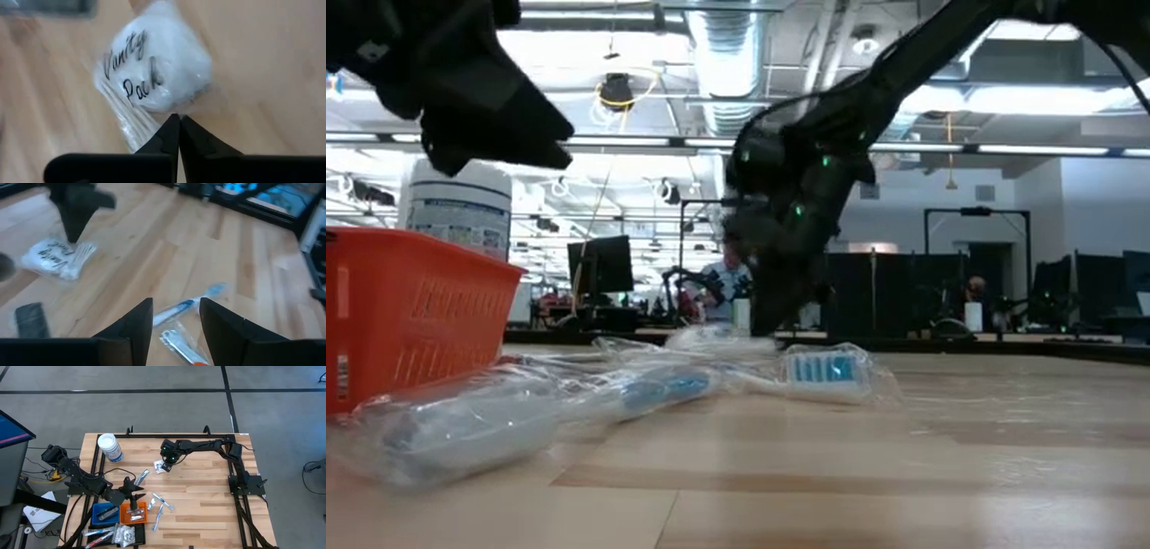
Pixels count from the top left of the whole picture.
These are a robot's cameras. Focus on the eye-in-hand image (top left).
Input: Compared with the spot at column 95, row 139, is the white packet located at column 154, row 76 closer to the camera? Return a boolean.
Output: true
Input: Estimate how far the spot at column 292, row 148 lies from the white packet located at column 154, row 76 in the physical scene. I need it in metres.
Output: 0.096 m
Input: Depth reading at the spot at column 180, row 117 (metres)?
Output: 0.100 m
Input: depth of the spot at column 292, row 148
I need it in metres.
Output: 0.101 m
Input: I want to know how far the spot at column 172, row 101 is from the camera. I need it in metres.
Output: 0.109 m
